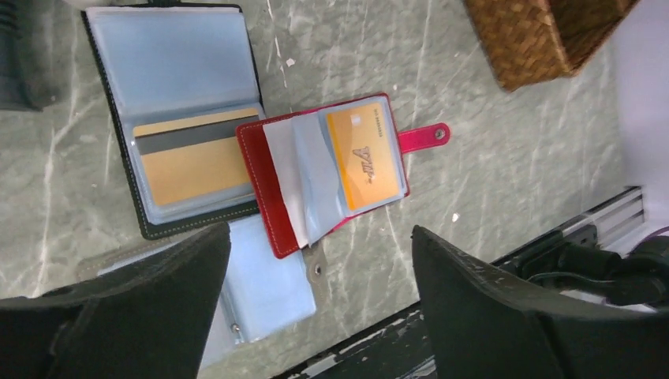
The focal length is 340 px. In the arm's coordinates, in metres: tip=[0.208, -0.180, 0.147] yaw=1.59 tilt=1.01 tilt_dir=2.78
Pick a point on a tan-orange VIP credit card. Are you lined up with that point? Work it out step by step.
Tan-orange VIP credit card: pixel (356, 124)
Going straight down, the gripper lands at: (241, 215)
Error right in the picture: about 0.095 m
Error up in the picture: about 0.078 m
Picture right, in the arm's axes = (cos(yaw), sin(yaw)) = (cos(1.59), sin(1.59)) = (-0.019, 1.000)
Picture up, in the arm's axes = (-sin(yaw), cos(yaw)) = (-1.000, -0.019)
Move = error right * picture right + error up * picture up = 0.095 * (-0.019, 1.000) + 0.078 * (-1.000, -0.019) = (-0.080, 0.094) m
Goal = tip + move = (0.208, -0.180) + (-0.080, 0.094) = (0.128, -0.086) m
Length of the move = sqrt((-0.080)^2 + 0.094^2) = 0.123 m
Lined up (within 0.02 m)? 0.123 >= 0.02, so no
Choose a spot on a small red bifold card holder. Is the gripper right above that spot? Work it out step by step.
Small red bifold card holder: pixel (321, 153)
Going straight down, the gripper lands at: (241, 215)
Error right in the picture: about 0.059 m
Error up in the picture: about 0.050 m
Picture right, in the arm's axes = (cos(yaw), sin(yaw)) = (cos(1.59), sin(1.59)) = (-0.019, 1.000)
Picture up, in the arm's axes = (-sin(yaw), cos(yaw)) = (-1.000, -0.019)
Move = error right * picture right + error up * picture up = 0.059 * (-0.019, 1.000) + 0.050 * (-1.000, -0.019) = (-0.051, 0.058) m
Goal = tip + move = (0.208, -0.180) + (-0.051, 0.058) = (0.157, -0.122) m
Length of the move = sqrt((-0.051)^2 + 0.058^2) = 0.077 m
Lined up (within 0.02 m)? 0.077 >= 0.02, so no
